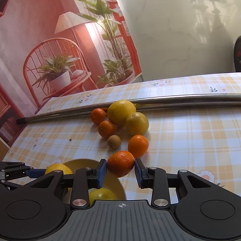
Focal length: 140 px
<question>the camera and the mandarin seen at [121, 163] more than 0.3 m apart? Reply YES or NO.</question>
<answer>NO</answer>
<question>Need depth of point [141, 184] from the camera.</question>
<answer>9.3 cm</answer>
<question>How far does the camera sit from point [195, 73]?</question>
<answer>121.8 cm</answer>
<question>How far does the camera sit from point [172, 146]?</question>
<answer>23.1 cm</answer>
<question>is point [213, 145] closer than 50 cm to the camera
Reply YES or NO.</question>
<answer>YES</answer>
